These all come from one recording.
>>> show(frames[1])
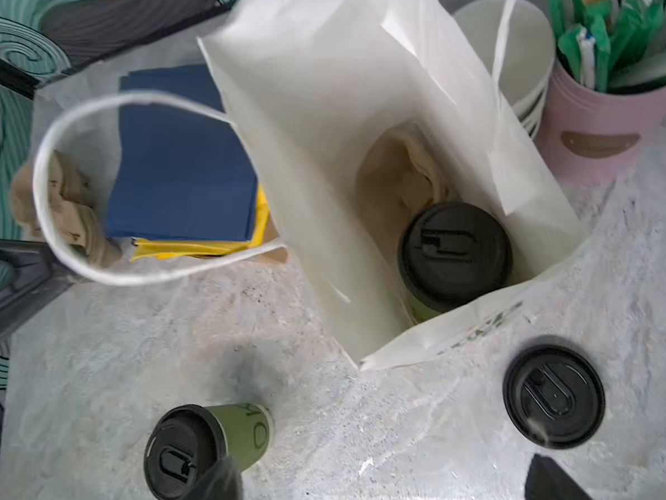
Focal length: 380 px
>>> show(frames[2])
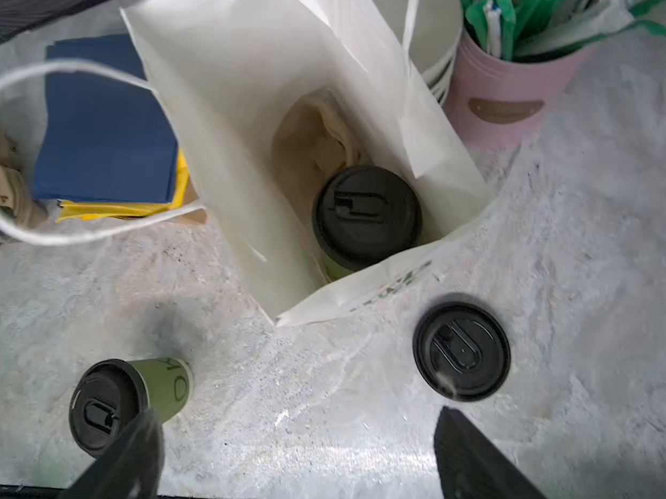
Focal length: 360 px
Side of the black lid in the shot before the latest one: right.
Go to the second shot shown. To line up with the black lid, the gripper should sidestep right.
